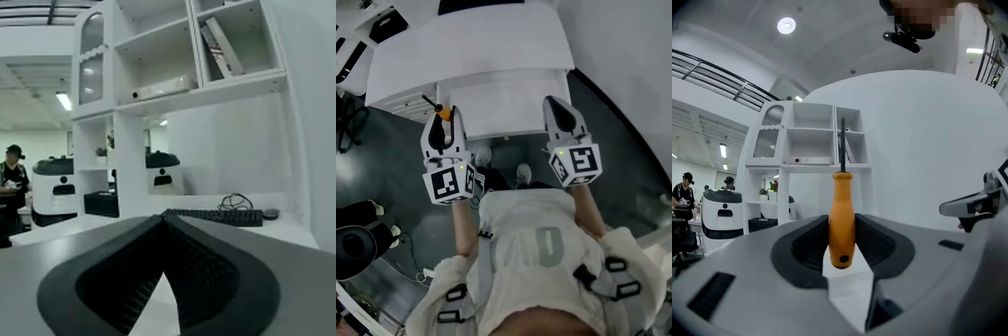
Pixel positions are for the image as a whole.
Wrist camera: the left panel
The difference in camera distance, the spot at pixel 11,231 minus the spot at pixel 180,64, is 23 inches.
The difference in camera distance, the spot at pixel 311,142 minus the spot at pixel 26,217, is -55 inches.
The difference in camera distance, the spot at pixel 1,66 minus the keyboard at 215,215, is 50 inches.
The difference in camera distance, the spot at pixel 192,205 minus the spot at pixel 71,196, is -17 inches.
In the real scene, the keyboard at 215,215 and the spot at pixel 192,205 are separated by 7 inches, point to point.
